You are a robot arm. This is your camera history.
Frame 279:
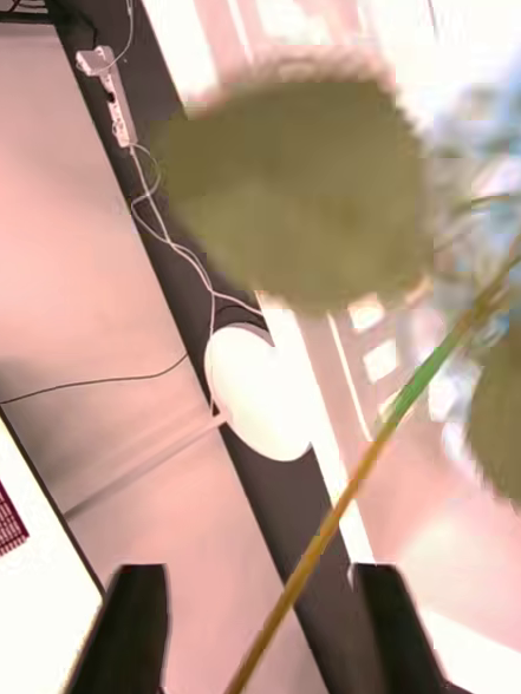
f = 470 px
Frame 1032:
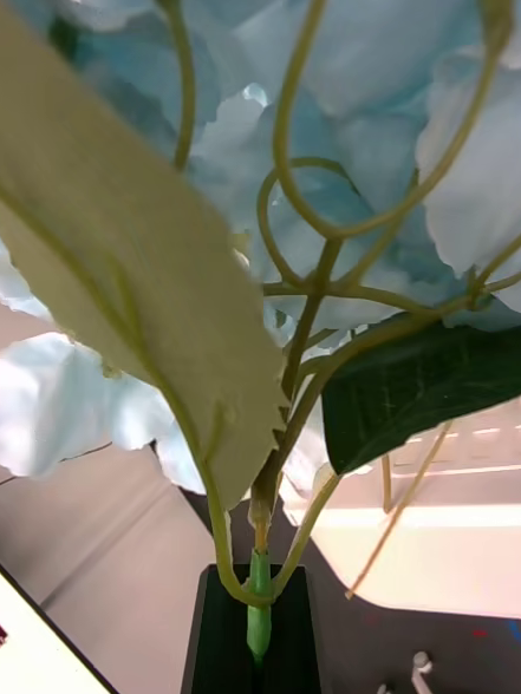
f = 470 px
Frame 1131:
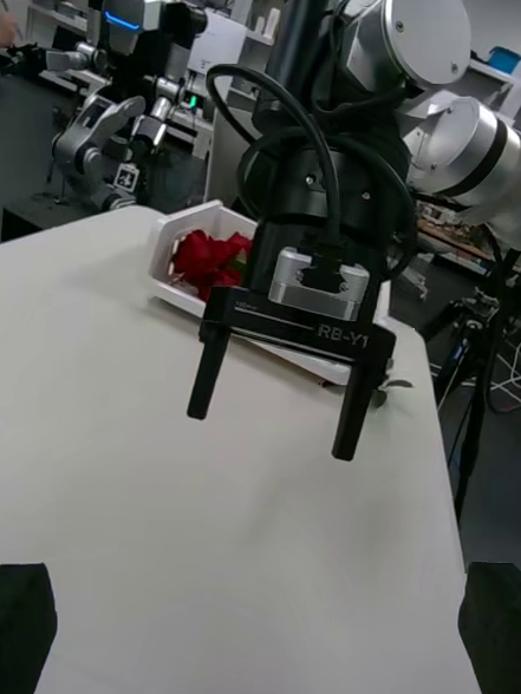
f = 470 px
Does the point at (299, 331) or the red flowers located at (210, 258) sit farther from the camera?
the red flowers located at (210, 258)
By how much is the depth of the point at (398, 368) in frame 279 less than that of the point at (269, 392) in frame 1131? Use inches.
15.7 inches
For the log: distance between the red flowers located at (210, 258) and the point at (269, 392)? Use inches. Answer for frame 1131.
9.2 inches
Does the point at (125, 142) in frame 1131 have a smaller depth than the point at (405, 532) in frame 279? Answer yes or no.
no
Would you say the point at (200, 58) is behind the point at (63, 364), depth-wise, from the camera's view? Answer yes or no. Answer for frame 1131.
yes
